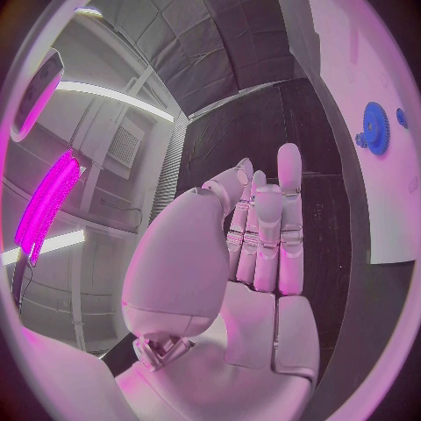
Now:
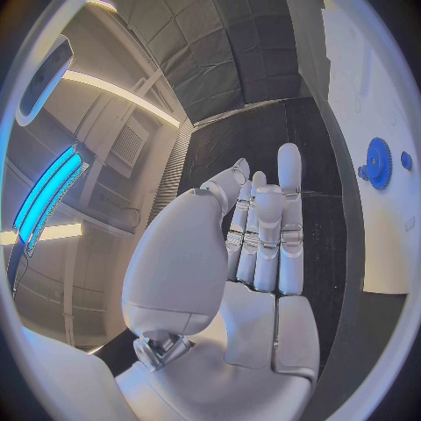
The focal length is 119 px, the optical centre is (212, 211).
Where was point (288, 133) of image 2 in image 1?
[284, 117]
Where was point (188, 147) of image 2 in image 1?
[184, 141]
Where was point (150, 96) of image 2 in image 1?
[142, 94]
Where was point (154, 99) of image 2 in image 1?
[147, 97]
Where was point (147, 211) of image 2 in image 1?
[148, 209]
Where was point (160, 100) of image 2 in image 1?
[153, 97]
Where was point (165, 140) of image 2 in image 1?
[161, 137]
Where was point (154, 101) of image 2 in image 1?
[147, 98]
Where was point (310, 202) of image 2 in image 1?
[310, 183]
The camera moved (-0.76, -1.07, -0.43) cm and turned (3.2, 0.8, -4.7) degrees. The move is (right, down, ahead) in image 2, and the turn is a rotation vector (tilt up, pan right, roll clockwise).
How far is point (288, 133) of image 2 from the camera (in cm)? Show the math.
Match in image 1: (284, 117)
Lens distortion: too large to triangulate
Depth by eye ≈ 72.7 cm
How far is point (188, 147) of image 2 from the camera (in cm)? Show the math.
Match in image 1: (184, 141)
Lens distortion: too large to triangulate
Depth by eye ≈ 128.9 cm
